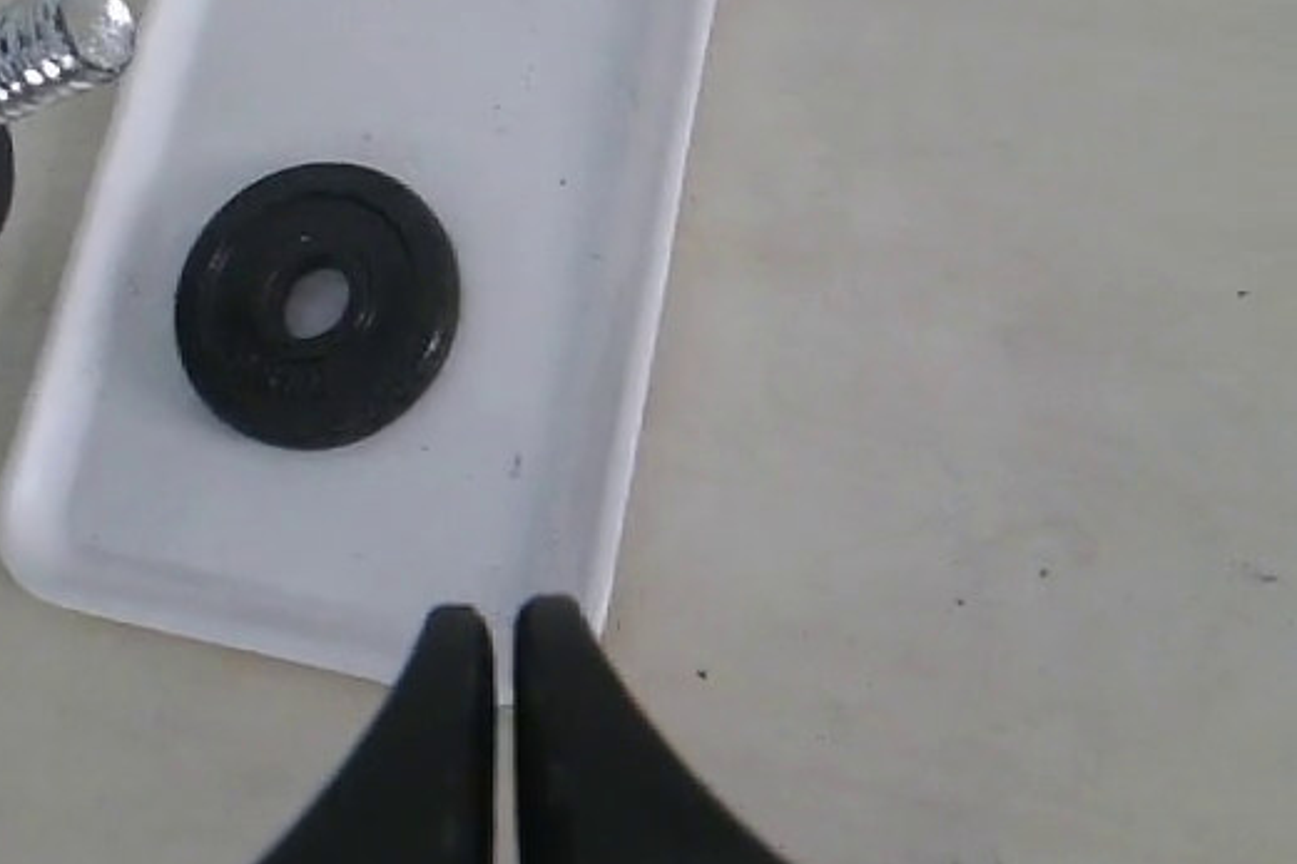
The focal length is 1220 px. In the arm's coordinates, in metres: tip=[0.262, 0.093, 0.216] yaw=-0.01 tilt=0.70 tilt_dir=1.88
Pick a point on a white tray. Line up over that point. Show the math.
White tray: pixel (481, 36)
Going straight down, the gripper lands at: (686, 726)
Gap right in the image: about -0.060 m
Gap up in the image: about 0.218 m
Image right, in the arm's axes = (cos(yaw), sin(yaw)) = (cos(-0.01), sin(-0.01)) = (1.000, -0.010)
Image up, in the arm's axes = (-sin(yaw), cos(yaw)) = (0.010, 1.000)
Move = gap right * image right + gap up * image up = -0.060 * (1.000, -0.010) + 0.218 * (0.010, 1.000) = (-0.058, 0.219) m
Target = tip + move = (0.262, 0.093) + (-0.058, 0.219) = (0.204, 0.312) m
Distance to move = sqrt((-0.058)^2 + 0.219^2) = 0.227 m
Lined up to begin with (within 0.02 m)? 0.227 >= 0.02, so no
